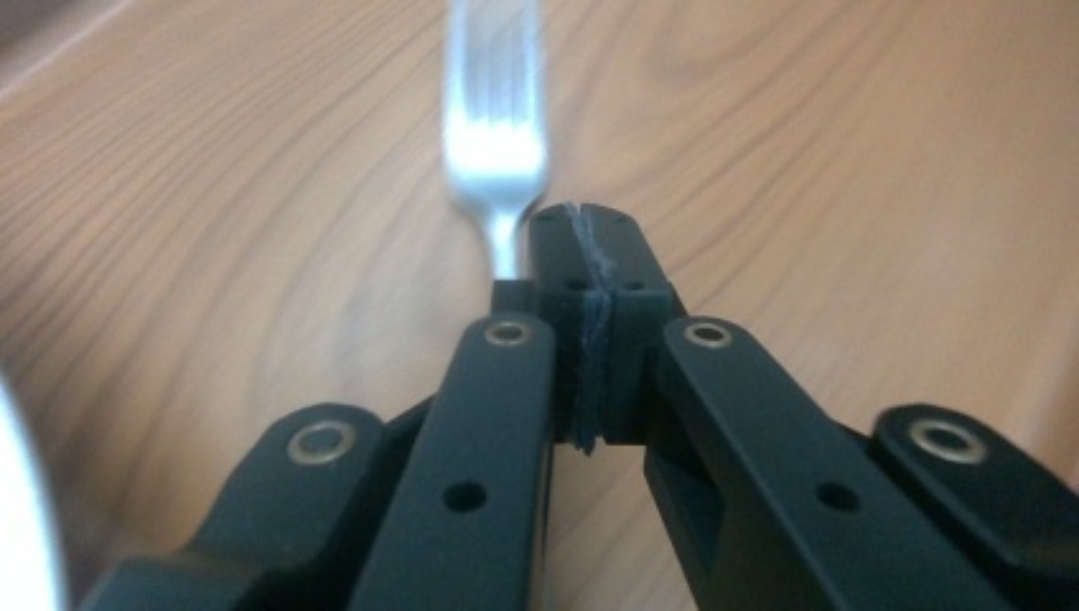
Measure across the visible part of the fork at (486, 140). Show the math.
Actual size: about 2.6 cm
Edges: (444, 140), (545, 140)
Size in pixels = 545 - 444 = 101 px
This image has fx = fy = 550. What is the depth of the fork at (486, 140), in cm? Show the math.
Depth = focal length * actual size / size in pixels = 550 * 2.6 / 101 = 14.2 cm
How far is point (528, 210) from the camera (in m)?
0.137
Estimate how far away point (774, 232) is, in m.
0.147
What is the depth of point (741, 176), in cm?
14.9
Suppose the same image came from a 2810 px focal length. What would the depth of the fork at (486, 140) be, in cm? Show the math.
Depth = focal length * actual size / size in pixels = 2810 * 2.6 / 101 = 72.3 cm
